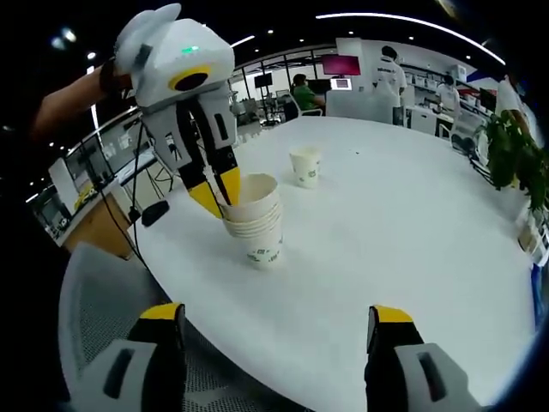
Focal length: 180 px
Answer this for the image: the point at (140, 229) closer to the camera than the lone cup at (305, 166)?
No.
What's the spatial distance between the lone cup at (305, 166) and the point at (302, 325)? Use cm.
29.1 centimetres or so.
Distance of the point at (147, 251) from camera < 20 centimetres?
No.
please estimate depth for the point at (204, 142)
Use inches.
The camera is 5.9 inches from the point at (204, 142).
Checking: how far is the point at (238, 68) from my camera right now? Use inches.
164.5 inches, roughly.
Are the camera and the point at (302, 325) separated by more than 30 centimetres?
No.
